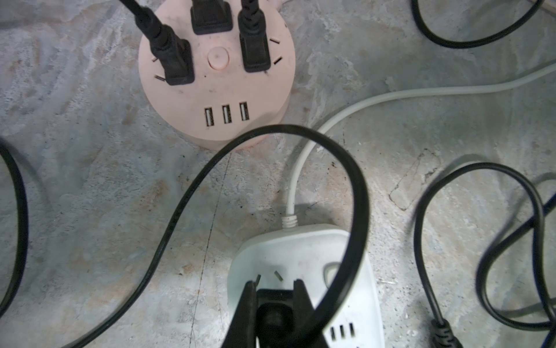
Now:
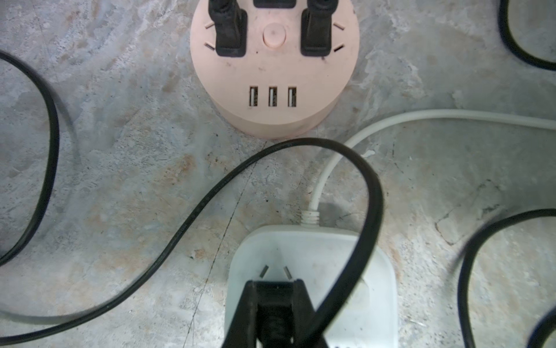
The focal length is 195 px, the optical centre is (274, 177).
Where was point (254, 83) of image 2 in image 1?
[207, 104]
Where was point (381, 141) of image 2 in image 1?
[333, 133]
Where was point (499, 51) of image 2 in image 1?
[417, 37]
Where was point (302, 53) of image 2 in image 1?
[246, 70]
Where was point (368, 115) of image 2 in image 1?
[317, 113]
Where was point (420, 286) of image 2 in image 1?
[384, 251]
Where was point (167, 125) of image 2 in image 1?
[133, 156]
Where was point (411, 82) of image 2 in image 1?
[350, 76]
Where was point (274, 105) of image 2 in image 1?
[229, 121]
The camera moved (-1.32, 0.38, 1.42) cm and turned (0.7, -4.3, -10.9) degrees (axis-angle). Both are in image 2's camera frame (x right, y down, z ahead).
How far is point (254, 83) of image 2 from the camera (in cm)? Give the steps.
In image 1: (207, 104)
Lens distortion: small
Corrected for the turn = (207, 104) rotated by (-0.7, 4.3, 10.9) degrees = (237, 98)
Parallax in x = 237 - 254 = -17 px
Pixels from centre = 237 - 274 = -37 px
Depth = (focal length * move right - pixels from centre * move ahead) / parallax = (195 * (-1.32) - (-37) * 1.42) / (-17) = (-257.4 - (-52.54)) / (-17) = -204.86 / (-17) = 12.1 cm
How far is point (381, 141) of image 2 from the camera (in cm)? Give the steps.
In image 1: (333, 133)
Lens distortion: small
Corrected for the turn = (333, 133) rotated by (-0.7, 4.3, 10.9) degrees = (356, 148)
Parallax in x = 356 - 381 = -25 px
Pixels from centre = 356 - 274 = 82 px
Depth = (focal length * move right - pixels from centre * move ahead) / parallax = (195 * (-1.32) - 82 * 1.42) / (-25) = (-257.4 - 116.44) / (-25) = -373.84 / (-25) = 15.0 cm
